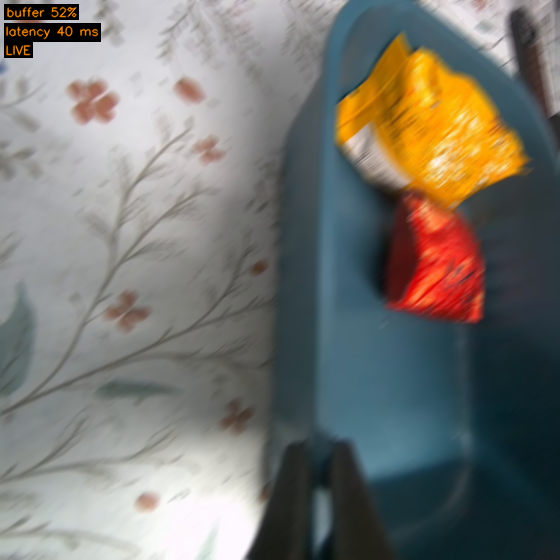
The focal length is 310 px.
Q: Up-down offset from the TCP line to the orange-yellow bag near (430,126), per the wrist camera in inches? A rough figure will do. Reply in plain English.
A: In the end effector frame, the vertical misalignment between the approach axis and the orange-yellow bag near (430,126) is 3 inches up.
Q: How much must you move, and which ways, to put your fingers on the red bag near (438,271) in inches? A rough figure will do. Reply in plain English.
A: The arm brings its fingertips to the red bag near (438,271) by translating the gripper 3 inches right, 1 inch up and 3 inches forward.
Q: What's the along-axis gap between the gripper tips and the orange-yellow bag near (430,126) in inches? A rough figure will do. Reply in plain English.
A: Along where the gripper points, the separation between its tips and the orange-yellow bag near (430,126) is 4 inches.
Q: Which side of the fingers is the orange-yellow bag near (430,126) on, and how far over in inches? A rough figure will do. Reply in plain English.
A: For the fingers to line up with the orange-yellow bag near (430,126), the hand should shift 2 inches right.
